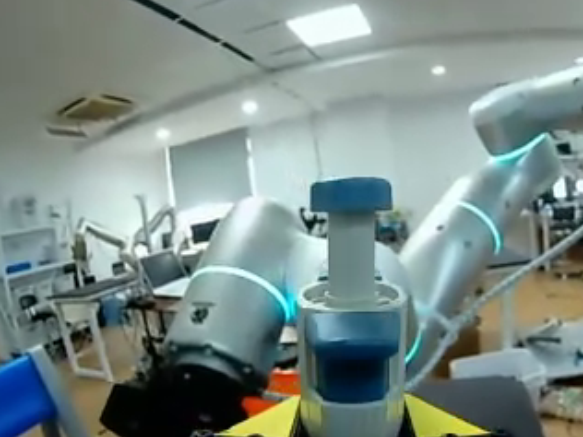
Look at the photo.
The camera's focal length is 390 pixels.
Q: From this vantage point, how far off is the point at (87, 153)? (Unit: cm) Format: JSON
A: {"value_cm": 516}
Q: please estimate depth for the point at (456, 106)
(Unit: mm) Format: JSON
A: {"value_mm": 4811}
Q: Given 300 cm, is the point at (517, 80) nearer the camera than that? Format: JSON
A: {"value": false}
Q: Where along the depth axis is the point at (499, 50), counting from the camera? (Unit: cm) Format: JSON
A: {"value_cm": 338}
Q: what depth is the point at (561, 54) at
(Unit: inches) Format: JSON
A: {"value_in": 129}
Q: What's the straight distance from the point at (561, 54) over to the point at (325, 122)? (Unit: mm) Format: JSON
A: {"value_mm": 3231}
